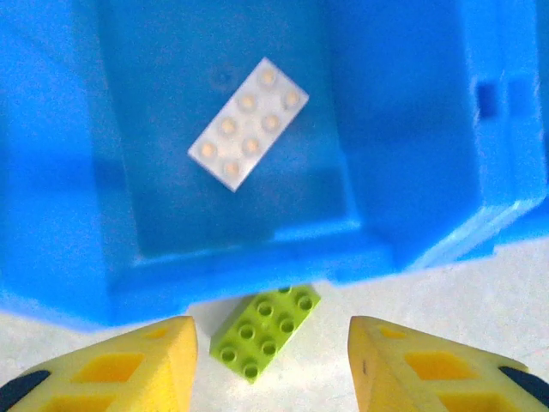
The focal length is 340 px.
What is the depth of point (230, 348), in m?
0.185
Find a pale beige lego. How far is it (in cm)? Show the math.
Position in the image: (250, 124)
Endpoints: (210, 172), (287, 77)
Apparent span = sqrt((287 - 210)^2 + (172 - 77)^2) = 122 px
Actual span ≈ 6.4 cm
Depth = focal length * actual span / apparent span = 340 * 6.4 / 122 = 17.8 cm
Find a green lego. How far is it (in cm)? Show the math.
Position in the image: (267, 336)
Endpoints: (240, 304), (287, 342)
Apparent span = sqrt((287 - 240)^2 + (342 - 304)^2) = 60 px
Actual span ≈ 3.4 cm
Depth = focal length * actual span / apparent span = 340 * 3.4 / 60 = 19.3 cm
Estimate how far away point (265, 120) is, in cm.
17.5
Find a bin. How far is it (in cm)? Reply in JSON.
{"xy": [51, 190], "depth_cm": 11.1}
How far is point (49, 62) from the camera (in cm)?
12.4
